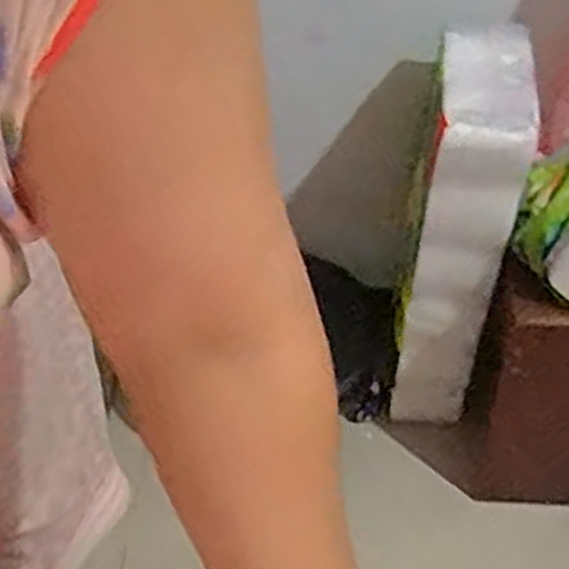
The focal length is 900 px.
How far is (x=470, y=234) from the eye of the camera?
1.06m

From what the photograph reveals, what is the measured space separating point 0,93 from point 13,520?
0.62 meters

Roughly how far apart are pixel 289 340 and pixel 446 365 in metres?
0.83

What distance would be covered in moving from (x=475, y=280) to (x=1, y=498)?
60.8 cm

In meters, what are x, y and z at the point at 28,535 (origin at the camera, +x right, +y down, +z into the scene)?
(-0.235, 0.231, 0.834)

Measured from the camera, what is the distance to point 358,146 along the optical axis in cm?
119.0

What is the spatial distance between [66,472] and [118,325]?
455 millimetres

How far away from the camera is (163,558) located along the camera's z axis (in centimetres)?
137.1

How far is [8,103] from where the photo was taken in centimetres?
27.2

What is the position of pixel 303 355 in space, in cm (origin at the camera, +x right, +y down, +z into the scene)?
(0.9, 3.2, 40.8)

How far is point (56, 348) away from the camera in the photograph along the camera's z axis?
695 millimetres

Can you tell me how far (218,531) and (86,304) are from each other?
0.13 m

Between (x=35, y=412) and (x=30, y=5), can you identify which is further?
(x=35, y=412)

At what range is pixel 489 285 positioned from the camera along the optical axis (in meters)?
1.09

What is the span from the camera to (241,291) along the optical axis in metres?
0.39

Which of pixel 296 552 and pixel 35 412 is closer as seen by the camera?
pixel 296 552

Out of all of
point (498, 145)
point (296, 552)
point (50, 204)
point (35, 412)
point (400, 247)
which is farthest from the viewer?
point (400, 247)

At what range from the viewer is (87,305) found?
0.40m

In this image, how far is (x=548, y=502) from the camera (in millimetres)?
1236

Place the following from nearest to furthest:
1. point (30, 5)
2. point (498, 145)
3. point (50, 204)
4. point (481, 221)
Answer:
point (30, 5) → point (50, 204) → point (498, 145) → point (481, 221)

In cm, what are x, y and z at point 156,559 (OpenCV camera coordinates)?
(-19.3, 41.7, 137.0)

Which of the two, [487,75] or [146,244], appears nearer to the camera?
[146,244]
